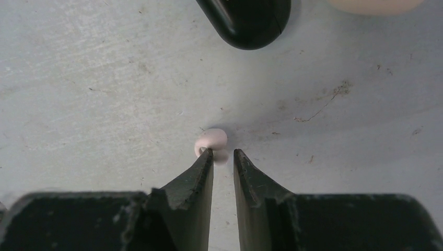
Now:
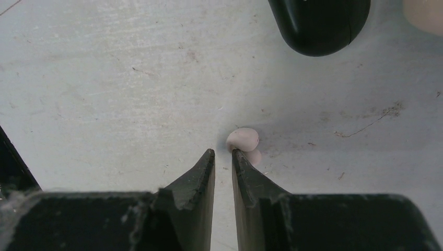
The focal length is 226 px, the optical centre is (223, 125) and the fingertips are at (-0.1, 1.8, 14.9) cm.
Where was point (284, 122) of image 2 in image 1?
[245, 116]
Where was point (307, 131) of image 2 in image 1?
[269, 122]
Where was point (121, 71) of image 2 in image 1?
[79, 93]
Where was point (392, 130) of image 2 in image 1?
[346, 107]
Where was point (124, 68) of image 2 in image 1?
[81, 90]
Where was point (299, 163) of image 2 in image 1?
[268, 154]
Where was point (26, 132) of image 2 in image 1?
out of view
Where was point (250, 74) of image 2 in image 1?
[202, 76]
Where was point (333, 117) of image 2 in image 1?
[289, 104]
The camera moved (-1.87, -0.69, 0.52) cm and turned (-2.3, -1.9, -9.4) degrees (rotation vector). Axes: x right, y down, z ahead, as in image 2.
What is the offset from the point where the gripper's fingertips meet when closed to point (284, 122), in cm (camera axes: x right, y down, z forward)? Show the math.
Same point in image 1: (245, 116)
Lens distortion: small
Without the rotation = (245, 116) rotated by (2.3, 1.9, 9.4) degrees = (255, 111)
Disparity in x = 255 - 284 = -29 px
Pixels from centre = 255 - 223 = 32 px
Depth = (focal length × move right - pixels from centre × move ahead) / disparity = (226 × (-1.87) - 32 × 0.52) / (-29) = (-422.62 - 16.64) / (-29) = -439.26 / (-29) = 15.1 cm
Right of the camera = (x - centre x) × depth / focal length = (284 - 223) × 15.1 / 226 = 4.1 cm
Down from the camera = (y - centre y) × depth / focal length = (122 - 125) × 15.1 / 226 = -0.2 cm
Offset = (right, down, depth) - fingertips = (4.1, -0.2, 15.1) - (-0.1, 1.8, 14.9) = (4.2, -2.0, 0.2) cm
Would the fingertips close on that exact spot? no
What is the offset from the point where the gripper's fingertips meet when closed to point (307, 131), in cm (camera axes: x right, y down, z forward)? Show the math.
Same point in image 1: (269, 122)
Lens distortion: small
Without the rotation = (269, 122) rotated by (2.3, 1.9, 9.4) degrees = (277, 121)
Disparity in x = 277 - 307 = -30 px
Pixels from centre = 277 - 223 = 54 px
Depth = (focal length × move right - pixels from centre × move ahead) / disparity = (226 × (-1.87) - 54 × 0.52) / (-30) = (-422.62 - 28.08) / (-30) = -450.7 / (-30) = 15.0 cm
Right of the camera = (x - centre x) × depth / focal length = (307 - 223) × 15.0 / 226 = 5.6 cm
Down from the camera = (y - centre y) × depth / focal length = (131 - 125) × 15.0 / 226 = 0.4 cm
Offset = (right, down, depth) - fingertips = (5.6, 0.4, 15.0) - (-0.1, 1.8, 14.9) = (5.7, -1.4, 0.1) cm
Would the fingertips close on that exact spot? no
